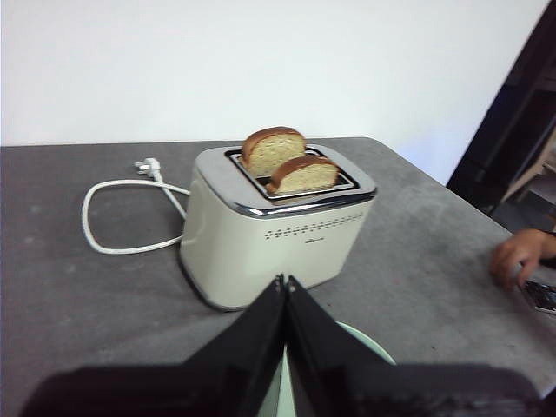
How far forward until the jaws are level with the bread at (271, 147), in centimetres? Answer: about 40.6 cm
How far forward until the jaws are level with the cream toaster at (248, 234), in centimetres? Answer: about 29.9 cm
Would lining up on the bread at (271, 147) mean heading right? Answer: no
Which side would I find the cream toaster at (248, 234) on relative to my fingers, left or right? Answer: left
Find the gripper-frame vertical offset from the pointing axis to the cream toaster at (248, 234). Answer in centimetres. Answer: down: 11.5 cm
